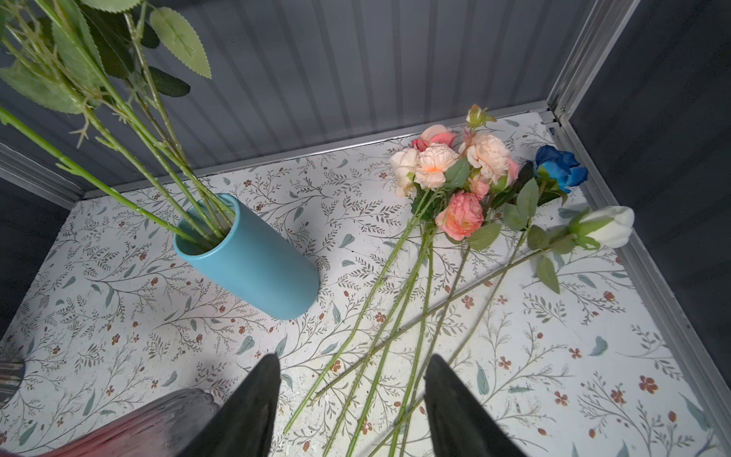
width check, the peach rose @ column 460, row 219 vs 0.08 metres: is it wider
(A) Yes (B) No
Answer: (B) No
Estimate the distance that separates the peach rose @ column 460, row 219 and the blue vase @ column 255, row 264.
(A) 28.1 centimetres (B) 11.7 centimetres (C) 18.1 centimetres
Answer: (A) 28.1 centimetres
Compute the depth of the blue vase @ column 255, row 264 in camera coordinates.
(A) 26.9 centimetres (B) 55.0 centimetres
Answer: (A) 26.9 centimetres
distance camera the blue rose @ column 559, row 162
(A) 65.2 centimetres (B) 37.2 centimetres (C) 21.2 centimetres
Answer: (B) 37.2 centimetres
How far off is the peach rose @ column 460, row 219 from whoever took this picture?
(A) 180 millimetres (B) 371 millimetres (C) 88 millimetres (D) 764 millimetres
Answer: (B) 371 millimetres
